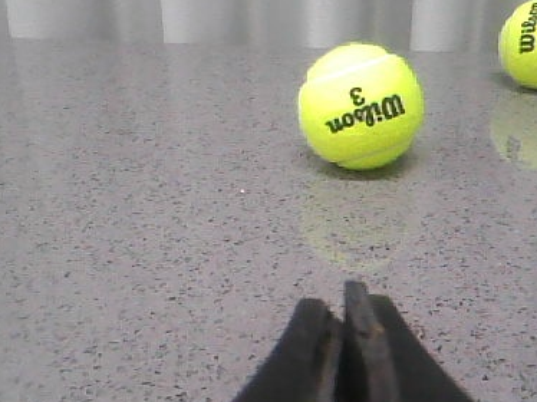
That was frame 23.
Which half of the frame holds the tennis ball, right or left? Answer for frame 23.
right
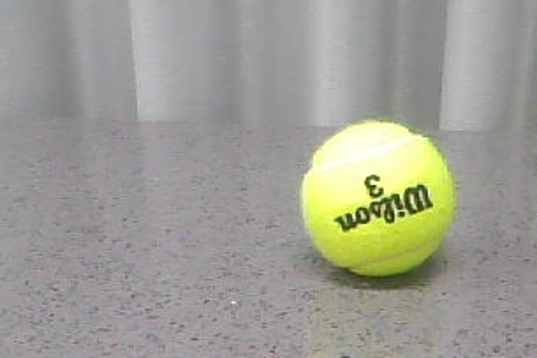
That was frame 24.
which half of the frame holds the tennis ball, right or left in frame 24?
right
